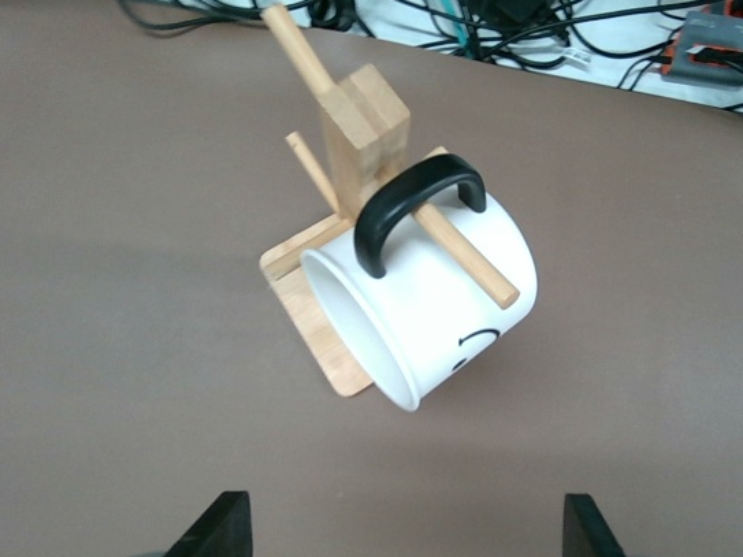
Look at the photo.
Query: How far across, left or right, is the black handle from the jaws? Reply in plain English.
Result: 3 mm right.
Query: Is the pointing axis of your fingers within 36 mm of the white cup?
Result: No
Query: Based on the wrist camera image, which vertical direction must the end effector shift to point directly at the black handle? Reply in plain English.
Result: Move the hand up.
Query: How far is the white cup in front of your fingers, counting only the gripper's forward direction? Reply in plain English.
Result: Something like 68 mm.
